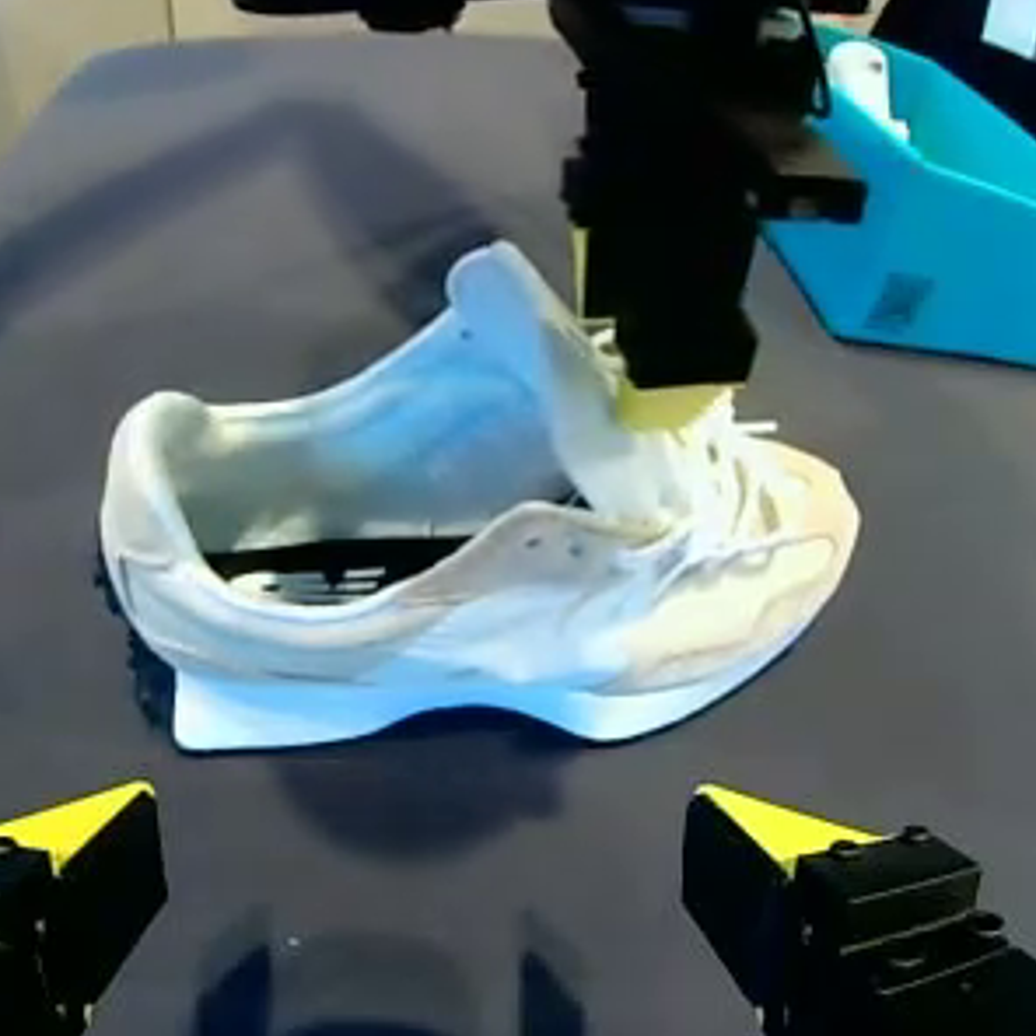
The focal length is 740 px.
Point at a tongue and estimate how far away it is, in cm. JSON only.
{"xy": [523, 327], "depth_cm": 20.9}
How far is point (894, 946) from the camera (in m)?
0.06
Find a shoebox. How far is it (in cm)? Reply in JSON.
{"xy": [988, 257], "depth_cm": 35.8}
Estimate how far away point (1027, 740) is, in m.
0.26
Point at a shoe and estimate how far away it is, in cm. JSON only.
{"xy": [670, 582], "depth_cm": 22.3}
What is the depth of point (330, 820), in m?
0.24
